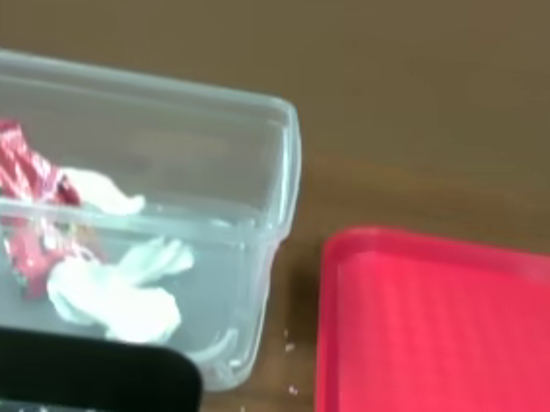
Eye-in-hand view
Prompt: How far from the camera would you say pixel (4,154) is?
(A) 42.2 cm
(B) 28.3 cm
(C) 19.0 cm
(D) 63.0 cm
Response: (A)

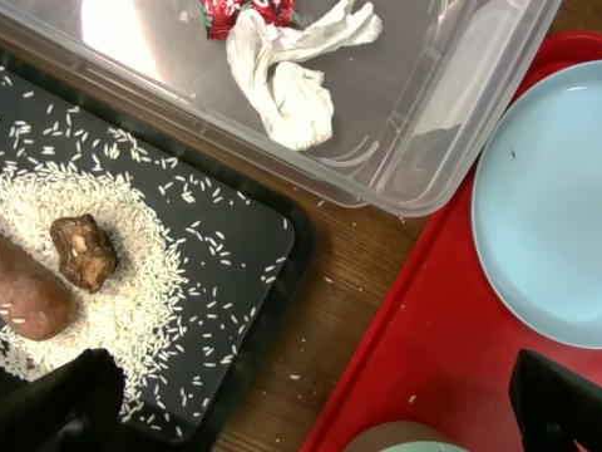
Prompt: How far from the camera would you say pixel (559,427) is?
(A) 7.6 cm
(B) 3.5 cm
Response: (A)

